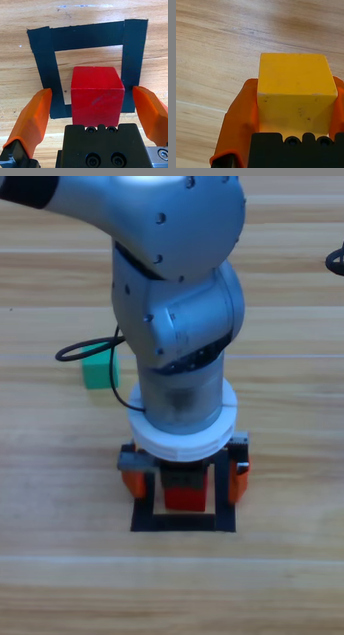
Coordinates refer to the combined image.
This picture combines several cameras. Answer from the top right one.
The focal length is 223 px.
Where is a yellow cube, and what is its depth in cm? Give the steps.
Location: (296, 87)
Edges: (257, 95), (337, 95)
Span in the image = 337 - 257 = 80 px
True span ≈ 4.0 cm
Distance from the camera = focal length × true span / span in the image = 223 × 4.0 / 80 = 11.2 cm
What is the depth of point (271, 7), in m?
0.21
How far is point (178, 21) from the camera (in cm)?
21.8
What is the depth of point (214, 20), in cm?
21.6
